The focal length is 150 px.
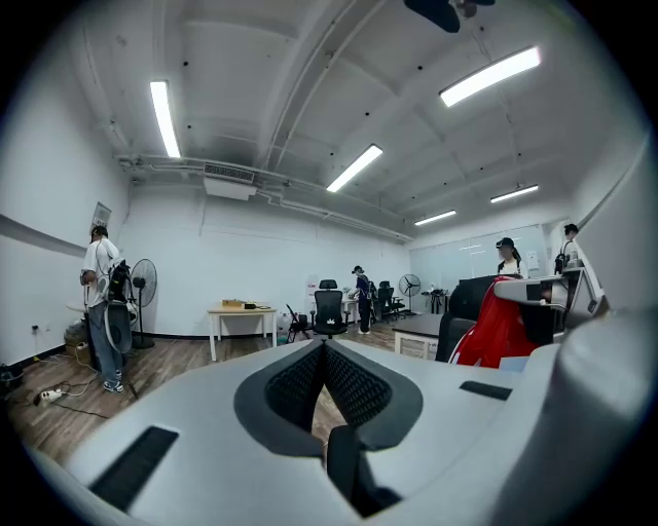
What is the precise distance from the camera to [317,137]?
234.9cm

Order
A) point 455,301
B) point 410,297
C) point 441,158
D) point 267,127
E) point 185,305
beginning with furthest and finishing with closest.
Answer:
point 410,297, point 441,158, point 185,305, point 267,127, point 455,301

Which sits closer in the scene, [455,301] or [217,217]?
[455,301]

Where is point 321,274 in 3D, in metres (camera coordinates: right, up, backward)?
(-0.134, -0.293, -3.882)

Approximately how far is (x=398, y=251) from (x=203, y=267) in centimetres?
620.0

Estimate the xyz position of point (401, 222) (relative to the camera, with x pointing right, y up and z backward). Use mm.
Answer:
(3024, 1654, -5792)

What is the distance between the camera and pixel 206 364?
1.59 meters

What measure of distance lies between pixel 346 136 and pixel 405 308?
225.34 inches

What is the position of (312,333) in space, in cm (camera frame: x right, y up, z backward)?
(-31.2, -151.5, -315.7)

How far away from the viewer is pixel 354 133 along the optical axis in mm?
2285

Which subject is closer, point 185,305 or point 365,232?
point 185,305

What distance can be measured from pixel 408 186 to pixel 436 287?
3448 mm

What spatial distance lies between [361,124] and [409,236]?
13.967 ft

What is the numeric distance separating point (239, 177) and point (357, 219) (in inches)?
113.94

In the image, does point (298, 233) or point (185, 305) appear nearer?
point (185, 305)

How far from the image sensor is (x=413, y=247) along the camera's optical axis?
18.440 feet

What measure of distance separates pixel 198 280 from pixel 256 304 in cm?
126.4

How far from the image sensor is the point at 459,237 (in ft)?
13.51

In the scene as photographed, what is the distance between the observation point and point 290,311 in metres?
2.57

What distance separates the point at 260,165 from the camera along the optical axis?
8.600 ft

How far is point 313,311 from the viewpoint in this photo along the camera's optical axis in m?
2.54

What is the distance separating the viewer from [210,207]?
272.7 centimetres

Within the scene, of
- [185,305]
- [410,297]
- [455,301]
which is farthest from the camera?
[410,297]
